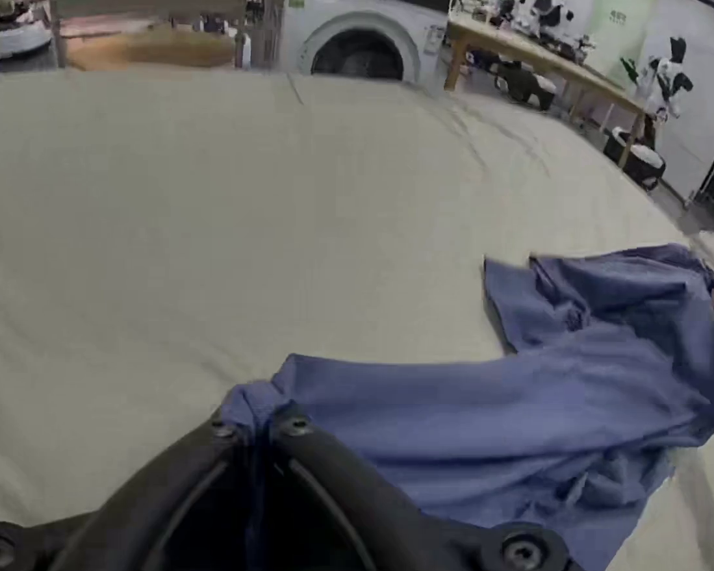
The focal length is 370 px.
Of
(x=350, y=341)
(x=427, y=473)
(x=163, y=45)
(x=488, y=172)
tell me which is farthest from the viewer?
(x=163, y=45)

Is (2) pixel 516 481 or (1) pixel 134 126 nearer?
(2) pixel 516 481

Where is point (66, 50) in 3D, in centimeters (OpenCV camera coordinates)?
(-112.8, -96.1, 95.2)

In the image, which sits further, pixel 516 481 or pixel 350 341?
pixel 350 341

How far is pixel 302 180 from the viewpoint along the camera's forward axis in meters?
0.427

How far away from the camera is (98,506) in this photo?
6.14 inches

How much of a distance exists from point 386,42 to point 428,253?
1.076 m

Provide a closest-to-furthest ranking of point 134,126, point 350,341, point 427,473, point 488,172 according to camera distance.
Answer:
point 427,473
point 350,341
point 134,126
point 488,172

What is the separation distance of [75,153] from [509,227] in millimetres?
578

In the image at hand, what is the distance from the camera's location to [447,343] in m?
0.323

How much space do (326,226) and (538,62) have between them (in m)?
1.480

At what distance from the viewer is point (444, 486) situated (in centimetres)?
18.4

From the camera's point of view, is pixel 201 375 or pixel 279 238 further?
pixel 279 238

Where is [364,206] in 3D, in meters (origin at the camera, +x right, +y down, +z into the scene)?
(0.010, -0.089, 0.422)

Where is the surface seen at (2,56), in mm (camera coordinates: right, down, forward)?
(-2901, -1953, 1665)

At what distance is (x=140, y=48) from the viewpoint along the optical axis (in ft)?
3.621

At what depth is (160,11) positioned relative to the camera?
2.914 feet

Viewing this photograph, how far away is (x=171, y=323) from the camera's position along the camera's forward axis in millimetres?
252

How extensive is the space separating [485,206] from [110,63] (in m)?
1.332

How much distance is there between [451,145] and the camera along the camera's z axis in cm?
62.5

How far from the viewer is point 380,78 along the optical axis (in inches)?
48.72

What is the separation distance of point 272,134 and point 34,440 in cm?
47.2

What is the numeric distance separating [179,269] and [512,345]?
0.310 meters
